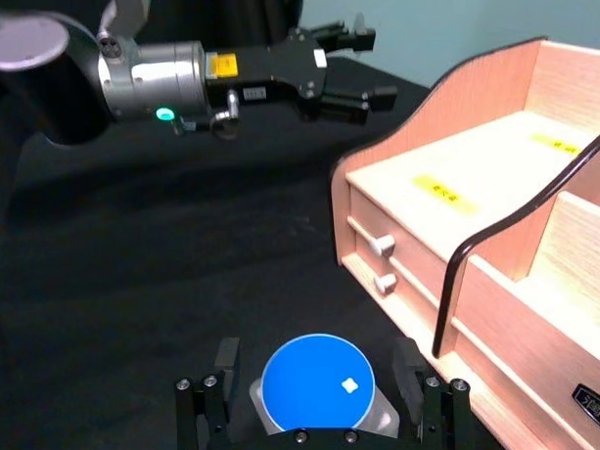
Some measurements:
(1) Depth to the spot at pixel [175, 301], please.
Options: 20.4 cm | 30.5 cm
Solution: 30.5 cm
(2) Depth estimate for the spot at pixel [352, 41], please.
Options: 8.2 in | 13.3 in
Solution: 13.3 in
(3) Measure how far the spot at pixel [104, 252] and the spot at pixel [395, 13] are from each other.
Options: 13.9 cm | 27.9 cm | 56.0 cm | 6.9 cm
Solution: 56.0 cm
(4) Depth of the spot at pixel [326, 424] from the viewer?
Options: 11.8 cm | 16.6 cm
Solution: 16.6 cm
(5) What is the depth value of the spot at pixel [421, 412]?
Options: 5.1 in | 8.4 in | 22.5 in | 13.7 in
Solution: 5.1 in
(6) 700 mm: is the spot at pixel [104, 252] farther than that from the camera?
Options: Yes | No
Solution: No
